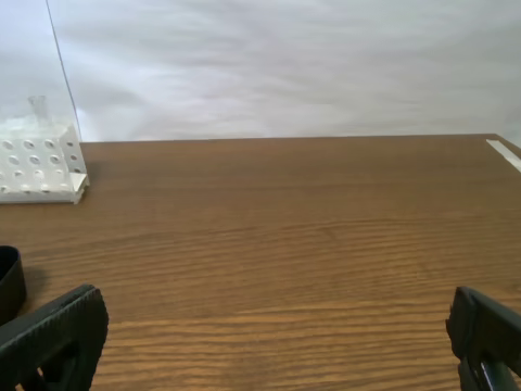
How far to go forward till I'm level with the perforated white block? No need to be exact. 27 centimeters
Is the perforated white block found on the right side of the jaws from the camera's view? Reply YES or NO. NO
